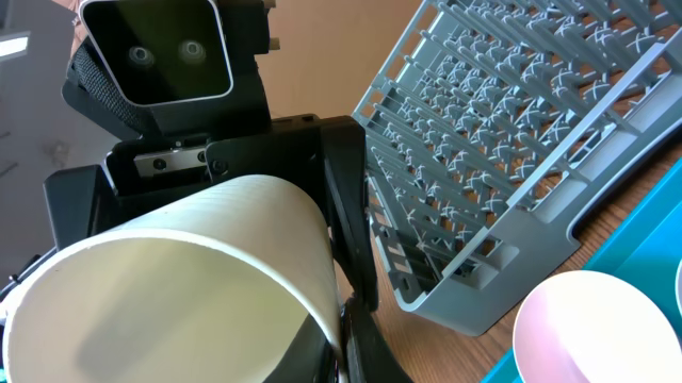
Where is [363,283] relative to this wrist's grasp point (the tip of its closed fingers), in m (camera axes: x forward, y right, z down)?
(0.021, 0.009, -0.003)

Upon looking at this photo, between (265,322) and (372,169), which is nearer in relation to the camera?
(265,322)

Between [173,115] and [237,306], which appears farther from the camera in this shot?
[173,115]

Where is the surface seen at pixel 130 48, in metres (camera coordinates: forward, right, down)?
(0.126, -0.077, -0.052)

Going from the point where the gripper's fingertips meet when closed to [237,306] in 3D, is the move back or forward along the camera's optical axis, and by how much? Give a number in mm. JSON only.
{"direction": "forward", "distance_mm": 25}

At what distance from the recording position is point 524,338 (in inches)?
12.21

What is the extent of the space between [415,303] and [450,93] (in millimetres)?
408

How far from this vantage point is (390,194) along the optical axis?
580mm

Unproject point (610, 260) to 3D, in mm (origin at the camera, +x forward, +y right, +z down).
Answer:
(307, 244, 63)

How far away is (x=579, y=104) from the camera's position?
0.381 m

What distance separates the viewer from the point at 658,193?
0.952 feet

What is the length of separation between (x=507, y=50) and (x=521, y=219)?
0.329 meters

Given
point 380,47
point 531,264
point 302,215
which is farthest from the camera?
point 380,47

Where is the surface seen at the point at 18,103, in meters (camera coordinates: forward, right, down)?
(2.500, -2.331, -0.630)

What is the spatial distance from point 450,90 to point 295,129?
52.9 centimetres

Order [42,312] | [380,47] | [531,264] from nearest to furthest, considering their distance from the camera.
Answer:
[42,312] → [531,264] → [380,47]

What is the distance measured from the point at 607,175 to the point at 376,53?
60.2 centimetres

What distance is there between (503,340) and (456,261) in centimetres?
11.9

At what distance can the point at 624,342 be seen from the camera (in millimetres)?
272

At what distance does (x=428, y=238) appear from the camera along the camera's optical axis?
466mm

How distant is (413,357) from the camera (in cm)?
47.3

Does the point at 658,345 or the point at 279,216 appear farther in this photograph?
the point at 658,345

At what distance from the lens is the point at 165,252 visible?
10.8 cm

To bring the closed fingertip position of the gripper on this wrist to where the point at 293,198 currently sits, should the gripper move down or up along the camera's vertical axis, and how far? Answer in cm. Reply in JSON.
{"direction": "up", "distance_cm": 3.2}

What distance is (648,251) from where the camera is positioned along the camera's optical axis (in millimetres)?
292

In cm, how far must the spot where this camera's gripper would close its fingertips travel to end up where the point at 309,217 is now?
3.4

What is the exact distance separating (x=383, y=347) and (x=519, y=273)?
1.115 ft
